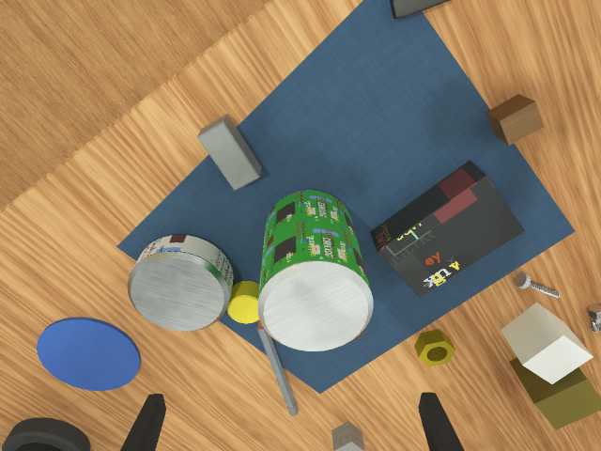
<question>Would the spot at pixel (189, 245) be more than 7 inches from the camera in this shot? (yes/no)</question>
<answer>Yes.</answer>
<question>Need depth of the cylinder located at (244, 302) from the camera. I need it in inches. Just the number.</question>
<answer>14.4</answer>
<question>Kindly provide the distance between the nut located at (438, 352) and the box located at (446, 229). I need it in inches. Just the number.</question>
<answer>6.5</answer>
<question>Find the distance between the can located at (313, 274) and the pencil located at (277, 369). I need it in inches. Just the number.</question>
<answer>8.6</answer>
